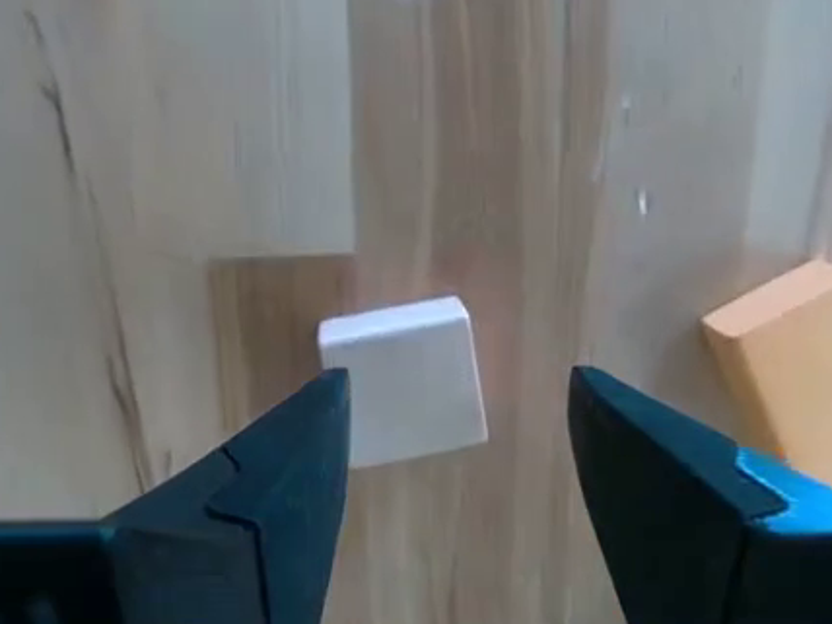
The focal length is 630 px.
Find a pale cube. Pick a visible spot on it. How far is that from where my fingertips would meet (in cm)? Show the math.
Where the fingertips would meet: pixel (468, 393), depth ≈ 10.9 cm
Pale cube: pixel (399, 381), depth ≈ 13.3 cm
Ahead = object depth − fingertip depth = 13.3 − 10.9 = 2.4 cm
Right of the fingertips ≈ -1.2 cm
Down from the fingertips ≈ 0.2 cm
Distance = √(ahead² + right² + down²) = √(2.4² + (-1.2)² + 0.2²) = 2.7 cm
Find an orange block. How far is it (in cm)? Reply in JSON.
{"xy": [813, 385], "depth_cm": 13.8}
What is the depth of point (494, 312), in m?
0.142
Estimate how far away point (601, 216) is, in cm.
13.9
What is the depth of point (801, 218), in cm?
14.4
